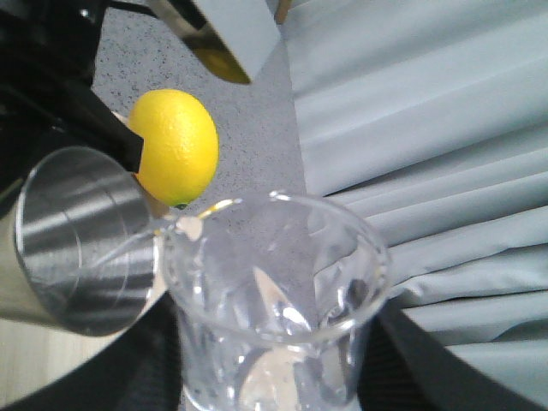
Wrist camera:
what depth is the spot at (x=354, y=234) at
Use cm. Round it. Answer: approx. 11 centimeters
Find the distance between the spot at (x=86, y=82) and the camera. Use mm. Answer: approx. 150 millimeters
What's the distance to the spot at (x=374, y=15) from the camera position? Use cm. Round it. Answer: approx. 69 centimeters
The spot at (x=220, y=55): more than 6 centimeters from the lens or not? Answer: yes
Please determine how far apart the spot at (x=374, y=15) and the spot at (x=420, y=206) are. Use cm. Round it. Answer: approx. 34 centimeters
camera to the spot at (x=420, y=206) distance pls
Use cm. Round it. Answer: approx. 57 centimeters
